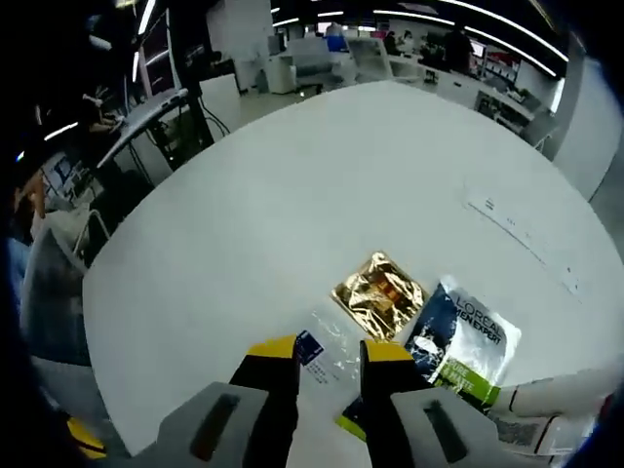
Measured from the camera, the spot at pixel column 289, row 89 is 240.7 cm away.
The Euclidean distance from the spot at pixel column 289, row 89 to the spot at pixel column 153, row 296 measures 327.7 cm.
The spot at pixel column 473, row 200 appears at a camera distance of 22.8 cm.
